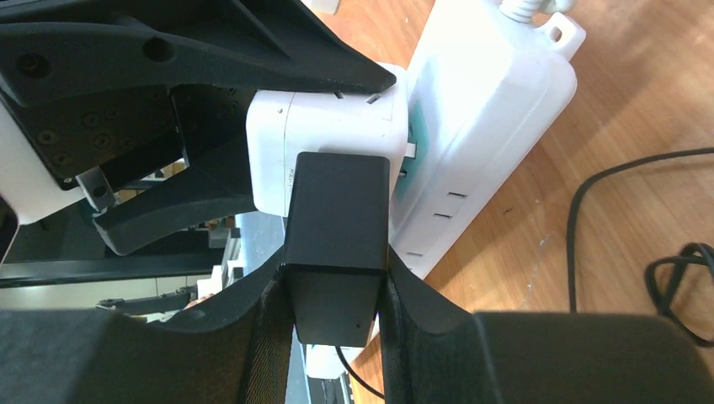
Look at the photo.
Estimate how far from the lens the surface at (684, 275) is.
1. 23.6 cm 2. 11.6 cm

2.

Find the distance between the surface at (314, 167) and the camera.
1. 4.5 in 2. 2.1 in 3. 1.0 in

1.

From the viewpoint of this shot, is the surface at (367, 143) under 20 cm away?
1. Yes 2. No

1.

